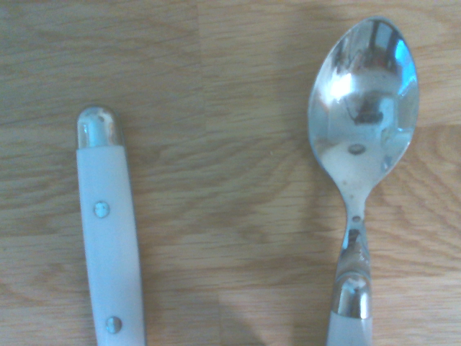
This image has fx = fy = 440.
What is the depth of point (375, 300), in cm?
14.9
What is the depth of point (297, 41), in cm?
15.1
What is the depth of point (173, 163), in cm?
14.9
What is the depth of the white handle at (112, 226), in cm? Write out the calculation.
Real span ≈ 1.6 cm
Edges: (82, 230), (135, 224)
Apparent span = sqrt((135 - 82)^2 + (230 - 224)^2) = 53 px
Distance = focal length * real span / apparent span = 440 * 1.6 / 53 = 13.3 cm
